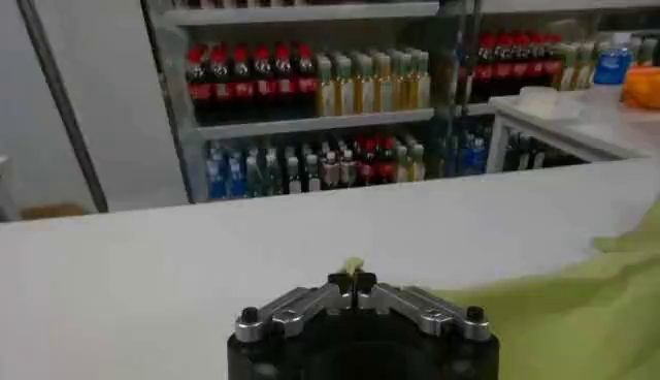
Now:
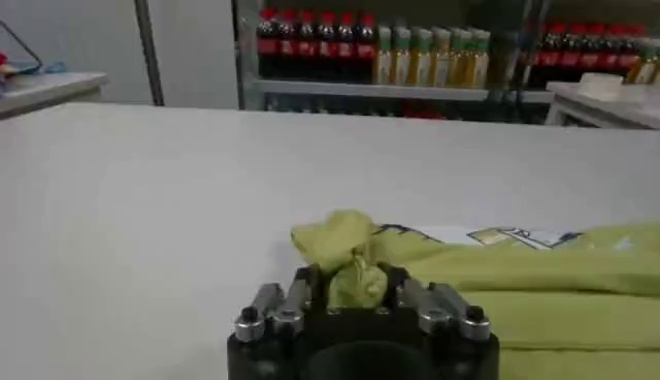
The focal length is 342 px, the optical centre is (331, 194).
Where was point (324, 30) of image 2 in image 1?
[260, 67]
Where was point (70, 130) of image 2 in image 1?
out of view
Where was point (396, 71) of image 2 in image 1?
[341, 101]
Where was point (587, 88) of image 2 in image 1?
[526, 102]
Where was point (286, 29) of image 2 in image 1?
[218, 70]
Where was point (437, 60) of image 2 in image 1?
[381, 84]
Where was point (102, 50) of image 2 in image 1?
[1, 105]
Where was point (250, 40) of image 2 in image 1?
[180, 86]
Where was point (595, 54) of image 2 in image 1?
[524, 63]
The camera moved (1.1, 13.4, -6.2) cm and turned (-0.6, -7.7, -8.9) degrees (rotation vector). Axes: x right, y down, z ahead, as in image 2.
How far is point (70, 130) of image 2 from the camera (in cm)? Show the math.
Match in image 1: out of view, so can't triangulate
Depth by eye ≈ 49.6 cm
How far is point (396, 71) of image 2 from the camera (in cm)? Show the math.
Match in image 1: (341, 101)
Lens distortion: small
Corrected for the turn = (341, 101) rotated by (0.6, 7.7, 8.9) degrees = (402, 102)
Parallax in y = 102 − 71 = 31 px
Pixels from centre = 102 − 194 = -92 px
Depth = (focal length × move down − pixels from centre × move ahead) ÷ parallax = (342 × 13.4 − (-92) × (-6.2)) ÷ 31 = (4582.8 − 570.4) ÷ 31 = 4012.4 ÷ 31 = 129.4 cm
